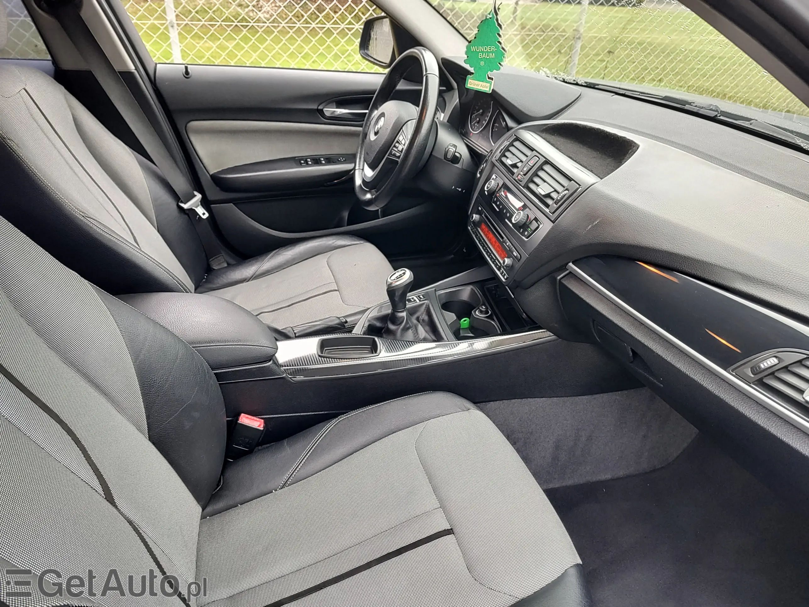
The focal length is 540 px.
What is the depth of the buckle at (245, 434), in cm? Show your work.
Edges: (248, 414), (232, 460)
Physical span ≈ 8.2 cm
Span in pixels = √((248 − 232)² + (460 − 414)²) = 49 px
Depth = focal length × physical span ÷ span in pixels = 540 × 8.2 ÷ 49 = 90.4 cm
